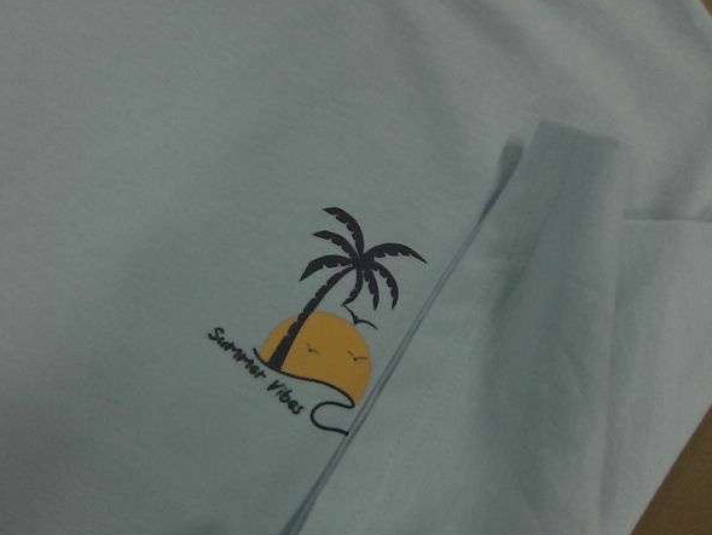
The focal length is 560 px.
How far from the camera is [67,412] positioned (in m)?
0.181

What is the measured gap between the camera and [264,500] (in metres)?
0.185

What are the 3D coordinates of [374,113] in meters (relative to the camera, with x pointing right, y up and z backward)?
(0.007, 0.056, -0.202)

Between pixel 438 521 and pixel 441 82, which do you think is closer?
pixel 438 521

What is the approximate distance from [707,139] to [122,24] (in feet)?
0.731

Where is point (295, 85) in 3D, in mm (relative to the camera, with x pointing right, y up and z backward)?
(-22, 65, -200)

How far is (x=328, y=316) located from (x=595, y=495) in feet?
0.344

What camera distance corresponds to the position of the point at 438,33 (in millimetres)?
208

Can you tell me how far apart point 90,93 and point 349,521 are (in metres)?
0.167

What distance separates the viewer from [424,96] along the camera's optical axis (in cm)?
20.5

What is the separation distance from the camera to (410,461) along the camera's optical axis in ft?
0.622

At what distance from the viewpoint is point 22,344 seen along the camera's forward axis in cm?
18.1

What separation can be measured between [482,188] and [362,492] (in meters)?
0.114

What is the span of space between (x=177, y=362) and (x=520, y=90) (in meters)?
0.158

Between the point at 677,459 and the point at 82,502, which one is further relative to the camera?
the point at 677,459

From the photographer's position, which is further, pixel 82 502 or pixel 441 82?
pixel 441 82

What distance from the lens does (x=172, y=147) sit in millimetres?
193

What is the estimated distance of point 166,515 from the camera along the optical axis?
0.594 ft

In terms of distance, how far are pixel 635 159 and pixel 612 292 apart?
0.179 ft

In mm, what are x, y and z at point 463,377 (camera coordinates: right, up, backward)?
(37, -38, -195)

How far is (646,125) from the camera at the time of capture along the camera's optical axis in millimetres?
215
